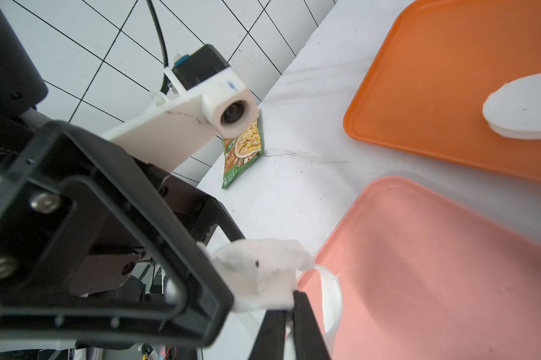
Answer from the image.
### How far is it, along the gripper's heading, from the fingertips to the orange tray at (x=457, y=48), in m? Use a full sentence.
Counting only the direction the gripper points, the orange tray at (x=457, y=48) is ahead of the jaw tips by 0.253 metres.

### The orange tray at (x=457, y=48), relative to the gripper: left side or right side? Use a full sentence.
To grasp the orange tray at (x=457, y=48), the jaws have to slide right.

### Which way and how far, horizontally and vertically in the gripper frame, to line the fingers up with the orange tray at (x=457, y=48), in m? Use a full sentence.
The alignment correction needed for the orange tray at (x=457, y=48) in the gripper's own frame is 0.211 metres to the right and 0.117 metres up.

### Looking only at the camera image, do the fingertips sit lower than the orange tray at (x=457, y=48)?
Yes.

